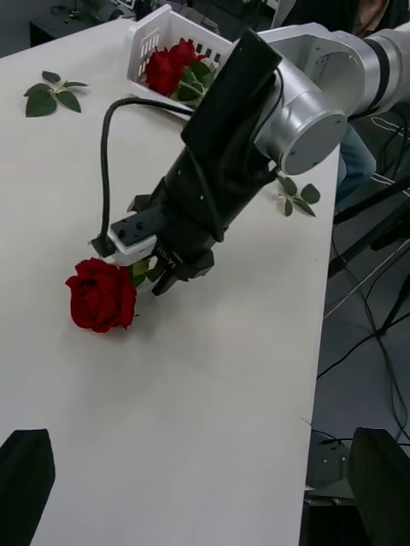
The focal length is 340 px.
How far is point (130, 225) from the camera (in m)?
0.318
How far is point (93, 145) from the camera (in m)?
0.578
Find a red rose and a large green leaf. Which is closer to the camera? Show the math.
Red rose: at (97, 294), depth ≈ 33.7 cm
Large green leaf: at (38, 103), depth ≈ 58.1 cm
Comparison: 33.7 < 58.1
Answer: red rose
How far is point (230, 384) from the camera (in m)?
0.409
